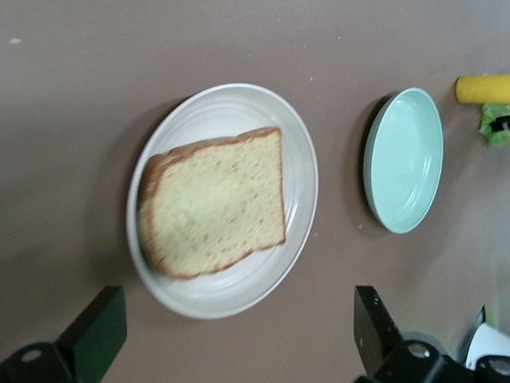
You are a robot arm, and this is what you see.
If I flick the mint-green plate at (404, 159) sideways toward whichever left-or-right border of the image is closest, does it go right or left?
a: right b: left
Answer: a
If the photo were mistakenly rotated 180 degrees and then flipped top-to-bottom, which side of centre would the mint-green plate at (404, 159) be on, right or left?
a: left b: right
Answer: a
